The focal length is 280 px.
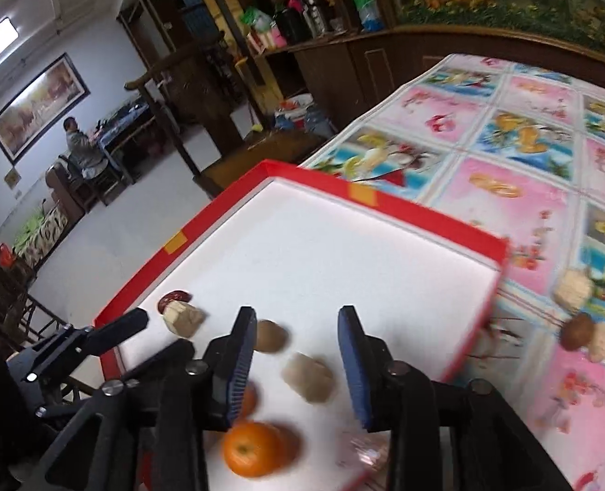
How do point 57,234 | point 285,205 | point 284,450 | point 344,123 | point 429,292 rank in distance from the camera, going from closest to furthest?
point 284,450, point 429,292, point 285,205, point 344,123, point 57,234

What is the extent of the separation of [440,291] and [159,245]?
2.000m

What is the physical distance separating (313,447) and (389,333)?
0.273ft

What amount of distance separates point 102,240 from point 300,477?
3.010m

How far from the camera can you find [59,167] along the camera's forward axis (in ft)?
9.416

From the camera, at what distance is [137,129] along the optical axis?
2.927 meters

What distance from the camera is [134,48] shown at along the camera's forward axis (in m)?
3.306

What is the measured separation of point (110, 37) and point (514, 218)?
216.83 inches

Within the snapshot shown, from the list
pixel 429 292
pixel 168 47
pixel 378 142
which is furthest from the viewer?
pixel 168 47

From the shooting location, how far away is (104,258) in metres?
2.077

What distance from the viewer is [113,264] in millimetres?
1931

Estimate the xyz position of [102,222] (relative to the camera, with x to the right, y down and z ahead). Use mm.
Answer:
(-2318, -266, 2696)

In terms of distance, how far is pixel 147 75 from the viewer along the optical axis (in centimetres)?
80.9

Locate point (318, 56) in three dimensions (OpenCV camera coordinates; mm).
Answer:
(93, -1036, 1313)

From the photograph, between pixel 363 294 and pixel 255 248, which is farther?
pixel 255 248

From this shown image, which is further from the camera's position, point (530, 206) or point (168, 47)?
point (168, 47)

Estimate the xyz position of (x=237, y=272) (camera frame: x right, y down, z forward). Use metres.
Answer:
(-0.056, 0.023, 0.242)

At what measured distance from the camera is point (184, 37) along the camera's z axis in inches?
101.84

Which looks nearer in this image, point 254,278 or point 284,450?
point 284,450

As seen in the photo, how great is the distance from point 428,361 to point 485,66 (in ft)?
1.826

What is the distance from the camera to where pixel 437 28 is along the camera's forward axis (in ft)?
2.825

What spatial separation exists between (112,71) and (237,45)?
3.287 metres

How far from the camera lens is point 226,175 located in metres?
1.017
